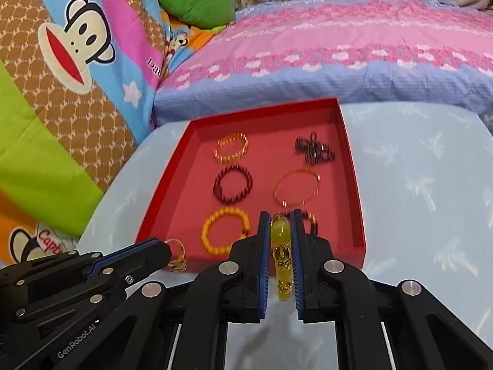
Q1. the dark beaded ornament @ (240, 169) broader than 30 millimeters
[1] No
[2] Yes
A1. 2

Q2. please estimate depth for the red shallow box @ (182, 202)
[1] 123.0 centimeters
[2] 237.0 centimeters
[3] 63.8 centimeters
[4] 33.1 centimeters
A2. 4

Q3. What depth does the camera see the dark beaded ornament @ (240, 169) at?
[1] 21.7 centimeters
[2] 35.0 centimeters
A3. 2

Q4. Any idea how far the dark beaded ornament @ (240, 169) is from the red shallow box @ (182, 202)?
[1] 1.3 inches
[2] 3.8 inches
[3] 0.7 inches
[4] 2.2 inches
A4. 2

